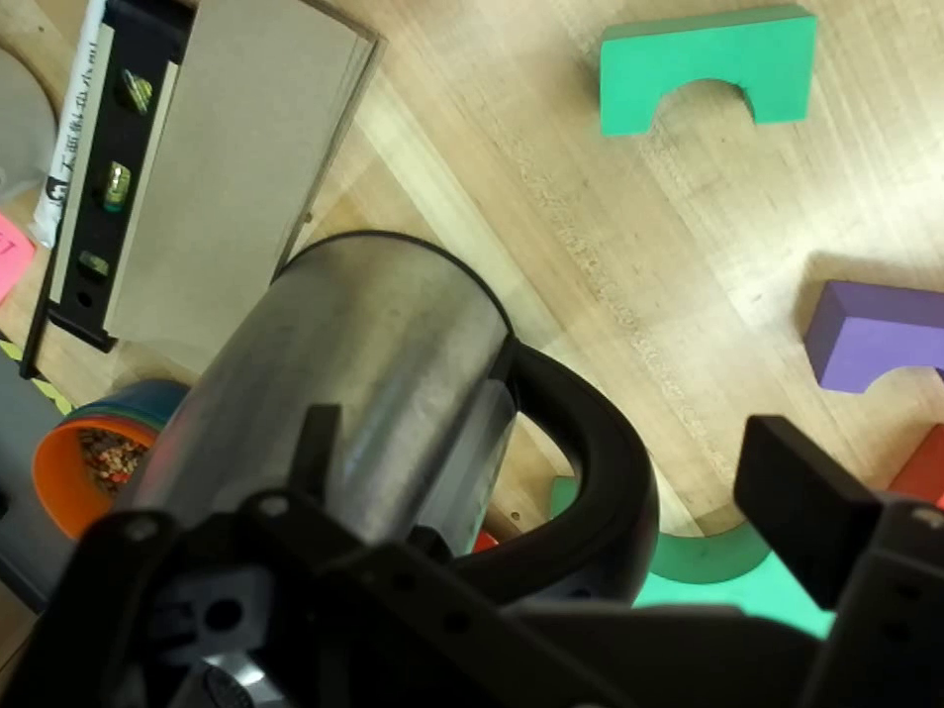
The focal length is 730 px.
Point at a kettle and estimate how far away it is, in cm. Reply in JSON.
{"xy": [375, 333], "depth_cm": 31.9}
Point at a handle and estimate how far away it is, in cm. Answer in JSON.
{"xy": [582, 557], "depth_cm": 23.3}
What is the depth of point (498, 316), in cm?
38.1
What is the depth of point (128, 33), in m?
0.353
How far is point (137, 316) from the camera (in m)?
0.444
